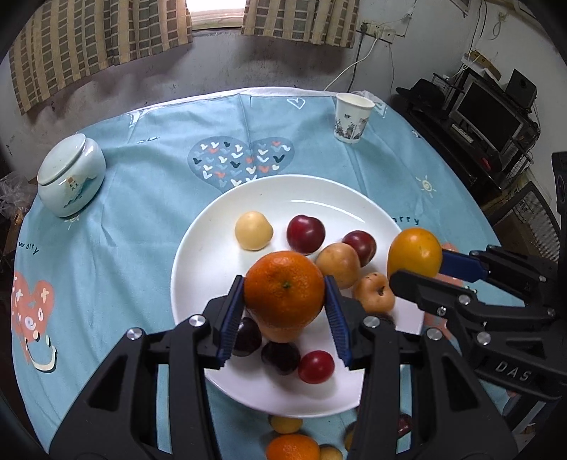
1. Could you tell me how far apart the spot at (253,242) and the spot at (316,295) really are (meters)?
0.119 meters.
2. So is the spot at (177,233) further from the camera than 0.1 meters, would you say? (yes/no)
Yes.
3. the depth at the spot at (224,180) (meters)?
0.283 meters.
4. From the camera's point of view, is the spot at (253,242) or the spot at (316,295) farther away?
The spot at (253,242).
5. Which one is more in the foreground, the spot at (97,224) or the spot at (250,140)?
The spot at (97,224).
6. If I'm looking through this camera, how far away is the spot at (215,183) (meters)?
0.280 meters.
